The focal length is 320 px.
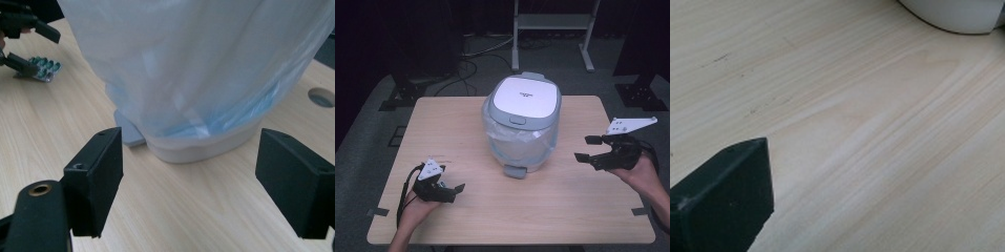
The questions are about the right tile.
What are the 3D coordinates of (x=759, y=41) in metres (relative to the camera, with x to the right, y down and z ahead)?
(-0.054, -0.060, 0.239)

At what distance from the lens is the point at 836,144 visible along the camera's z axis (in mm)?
178

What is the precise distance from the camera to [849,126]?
7.26 inches

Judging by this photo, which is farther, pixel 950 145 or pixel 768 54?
pixel 768 54

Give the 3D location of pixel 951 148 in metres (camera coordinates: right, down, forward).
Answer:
(0.063, 0.013, 0.168)

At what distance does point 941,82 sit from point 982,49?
0.154 feet

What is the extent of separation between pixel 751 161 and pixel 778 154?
93 mm

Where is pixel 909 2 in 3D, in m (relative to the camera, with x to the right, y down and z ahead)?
(0.054, -0.094, 0.236)

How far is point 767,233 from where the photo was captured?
0.153 meters

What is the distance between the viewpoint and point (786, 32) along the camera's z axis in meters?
0.243

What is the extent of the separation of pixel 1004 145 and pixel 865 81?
0.305 feet

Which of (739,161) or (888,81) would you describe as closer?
(739,161)

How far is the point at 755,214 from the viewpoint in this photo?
0.290 ft

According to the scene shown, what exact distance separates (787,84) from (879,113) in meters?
0.063

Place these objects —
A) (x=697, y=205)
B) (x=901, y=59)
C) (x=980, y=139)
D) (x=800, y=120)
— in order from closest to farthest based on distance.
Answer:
1. (x=697, y=205)
2. (x=980, y=139)
3. (x=800, y=120)
4. (x=901, y=59)

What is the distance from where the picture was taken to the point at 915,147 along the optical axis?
6.75 inches

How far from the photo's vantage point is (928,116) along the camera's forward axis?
0.183 metres

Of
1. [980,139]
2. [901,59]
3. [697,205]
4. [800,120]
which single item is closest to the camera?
[697,205]

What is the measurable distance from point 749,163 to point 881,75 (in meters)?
0.138

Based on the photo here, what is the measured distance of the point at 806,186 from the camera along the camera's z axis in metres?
0.165

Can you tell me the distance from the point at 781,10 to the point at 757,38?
3.7cm

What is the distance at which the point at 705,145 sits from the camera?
0.188 m
